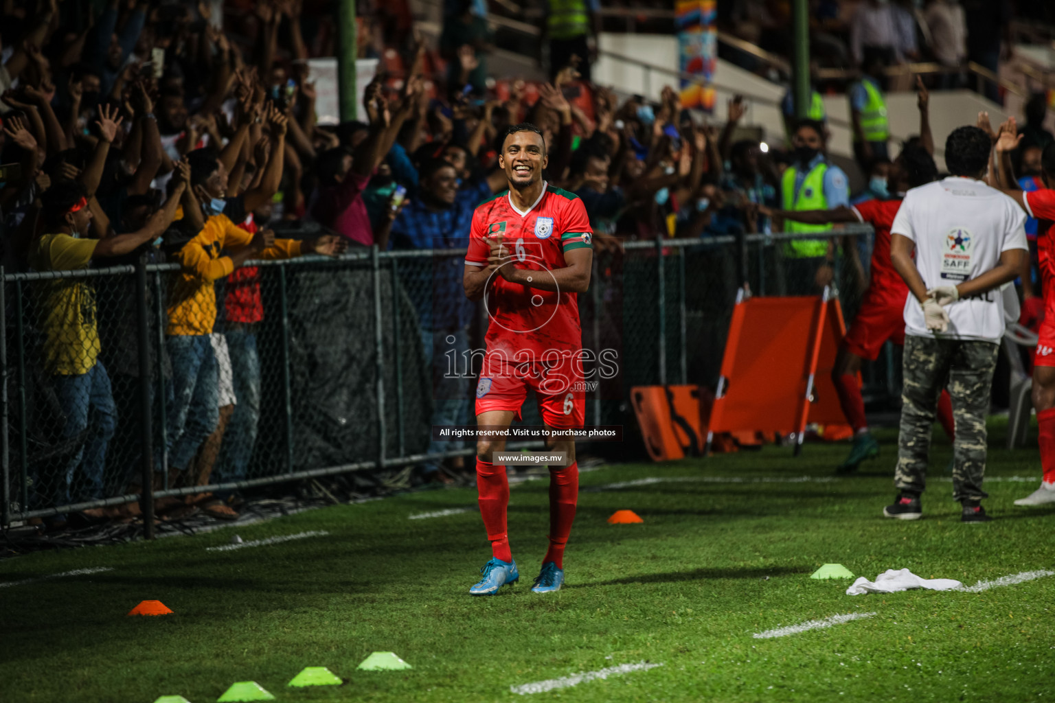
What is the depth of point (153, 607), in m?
14.773
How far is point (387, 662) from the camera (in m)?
12.008
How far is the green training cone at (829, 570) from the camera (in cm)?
1552.3
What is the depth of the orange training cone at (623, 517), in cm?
2010.9
